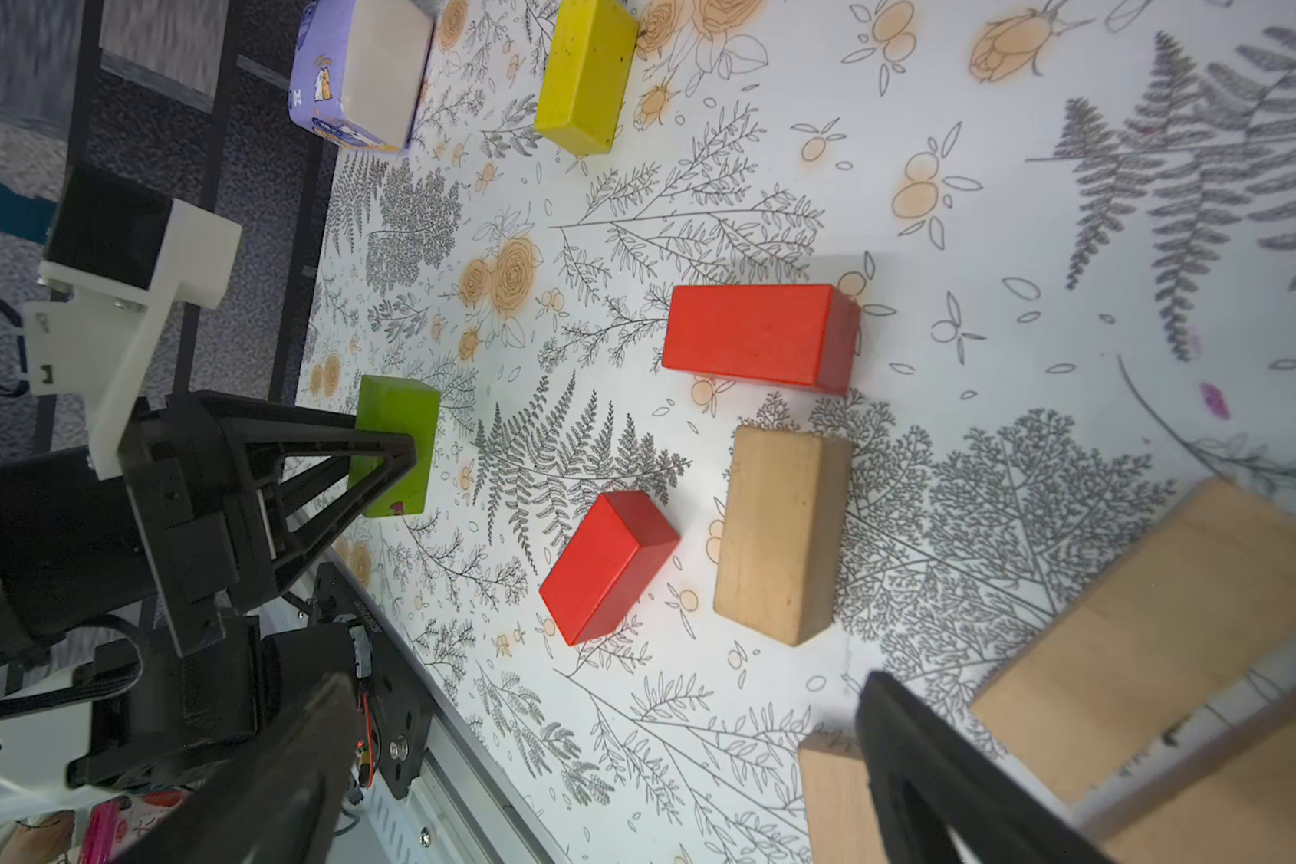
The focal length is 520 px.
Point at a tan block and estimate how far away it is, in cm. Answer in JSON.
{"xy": [788, 469], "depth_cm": 15.8}
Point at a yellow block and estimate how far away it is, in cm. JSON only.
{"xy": [589, 64], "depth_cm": 24.3}
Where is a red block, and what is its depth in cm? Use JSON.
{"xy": [625, 540], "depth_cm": 20.0}
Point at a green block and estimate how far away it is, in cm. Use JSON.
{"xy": [395, 405], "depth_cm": 24.1}
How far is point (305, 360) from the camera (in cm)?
54.7
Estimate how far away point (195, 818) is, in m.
0.062
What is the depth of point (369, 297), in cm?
44.7
